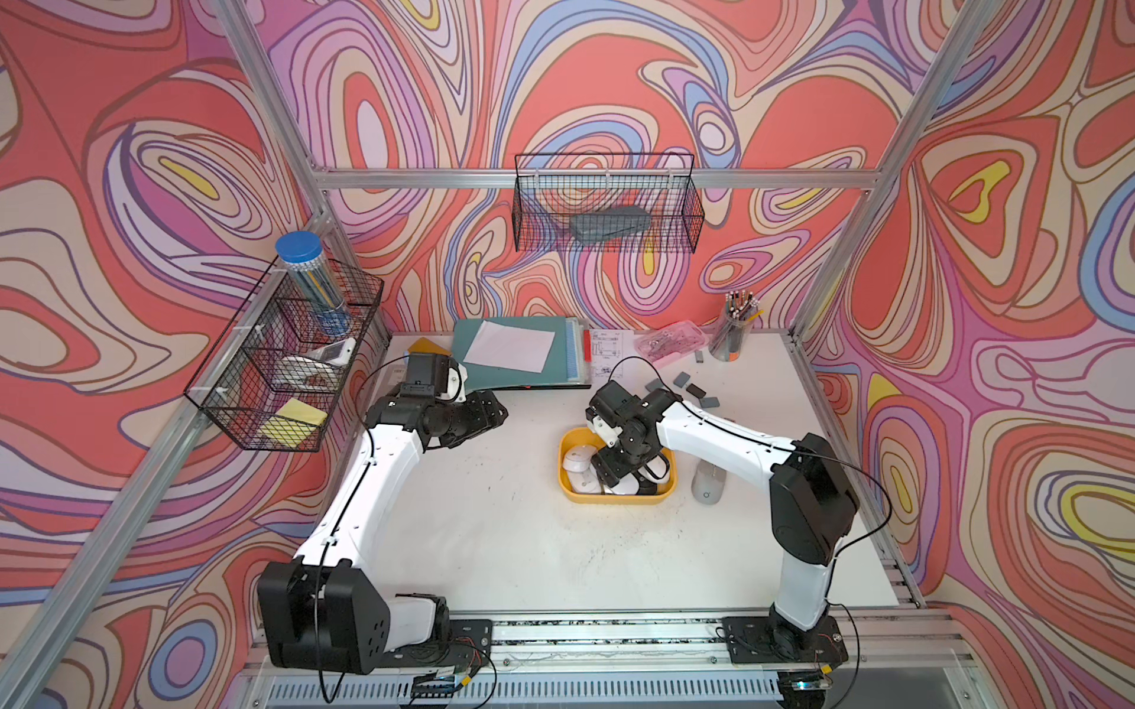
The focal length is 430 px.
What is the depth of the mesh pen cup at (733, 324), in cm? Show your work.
Real span ≈ 19.4 cm
Edge pixels: (722, 360), (744, 289)
Span in the image = sqrt((744 - 722)^2 + (360 - 289)^2) = 74 px
Distance = focal length * real span / span in the image = 430 * 19.4 / 74 = 112.7 cm
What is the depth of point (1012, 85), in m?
0.659
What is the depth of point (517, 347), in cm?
115.3
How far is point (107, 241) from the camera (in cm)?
52.1
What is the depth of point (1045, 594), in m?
0.615
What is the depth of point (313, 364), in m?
0.709
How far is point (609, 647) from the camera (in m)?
0.756
